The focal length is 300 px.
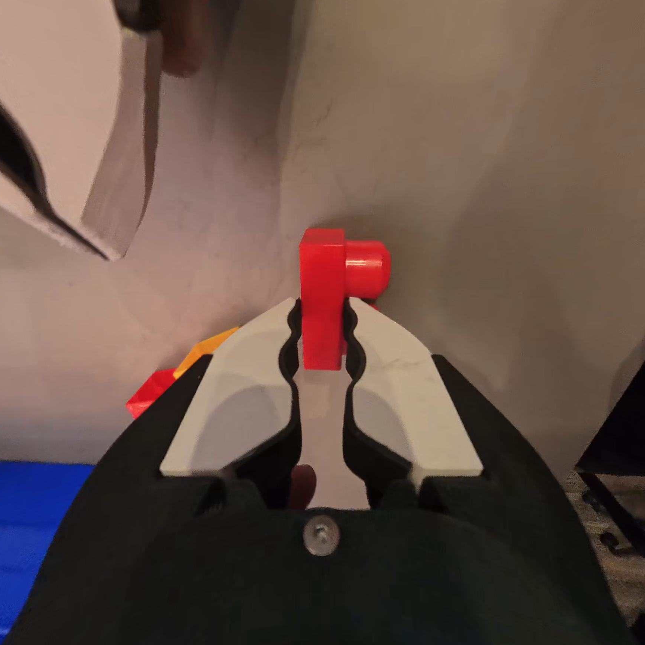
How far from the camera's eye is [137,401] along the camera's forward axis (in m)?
0.17

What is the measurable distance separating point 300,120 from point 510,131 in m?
0.09

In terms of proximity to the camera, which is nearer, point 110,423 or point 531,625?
point 531,625

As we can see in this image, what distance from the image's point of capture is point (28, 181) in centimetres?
6.5

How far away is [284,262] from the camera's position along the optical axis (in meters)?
0.16

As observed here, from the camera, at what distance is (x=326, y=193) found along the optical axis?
14.1cm

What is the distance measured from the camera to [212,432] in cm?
7.0

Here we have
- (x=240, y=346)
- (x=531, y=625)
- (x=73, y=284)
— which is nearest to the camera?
(x=531, y=625)

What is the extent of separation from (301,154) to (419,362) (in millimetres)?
104

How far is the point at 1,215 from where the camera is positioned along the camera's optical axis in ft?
0.50

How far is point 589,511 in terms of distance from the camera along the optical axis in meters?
1.43

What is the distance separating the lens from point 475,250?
14.9cm

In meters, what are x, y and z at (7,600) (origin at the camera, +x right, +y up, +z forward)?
(-0.168, -0.148, 0.159)

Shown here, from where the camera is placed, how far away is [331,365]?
14.8cm

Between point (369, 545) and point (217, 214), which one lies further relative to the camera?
point (217, 214)

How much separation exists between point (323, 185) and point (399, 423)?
11.2cm

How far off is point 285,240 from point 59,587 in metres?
0.14

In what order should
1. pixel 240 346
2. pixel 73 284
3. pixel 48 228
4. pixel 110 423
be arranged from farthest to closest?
pixel 110 423
pixel 73 284
pixel 240 346
pixel 48 228

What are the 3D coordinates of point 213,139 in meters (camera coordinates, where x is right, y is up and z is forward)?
(-0.048, 0.080, 0.133)

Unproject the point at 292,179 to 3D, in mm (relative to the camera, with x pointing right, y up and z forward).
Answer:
(-14, 66, 139)

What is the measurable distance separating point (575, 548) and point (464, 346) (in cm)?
13.3

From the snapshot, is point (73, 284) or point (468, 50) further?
point (73, 284)

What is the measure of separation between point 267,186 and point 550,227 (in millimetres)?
135
